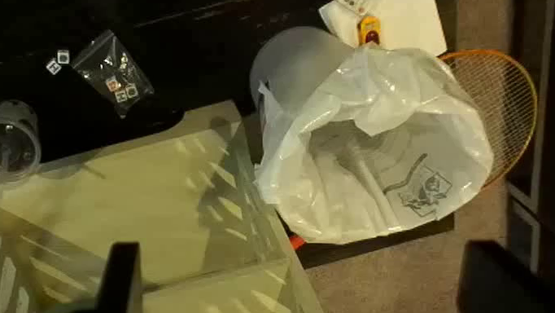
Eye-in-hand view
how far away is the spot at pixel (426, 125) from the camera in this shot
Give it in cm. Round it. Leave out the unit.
78
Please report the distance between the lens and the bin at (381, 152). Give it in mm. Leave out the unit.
846
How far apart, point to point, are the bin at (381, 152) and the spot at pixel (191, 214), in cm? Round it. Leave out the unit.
30
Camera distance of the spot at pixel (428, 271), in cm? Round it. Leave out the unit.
172
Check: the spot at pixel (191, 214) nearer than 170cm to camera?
yep
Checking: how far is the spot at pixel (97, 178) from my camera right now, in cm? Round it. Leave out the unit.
87
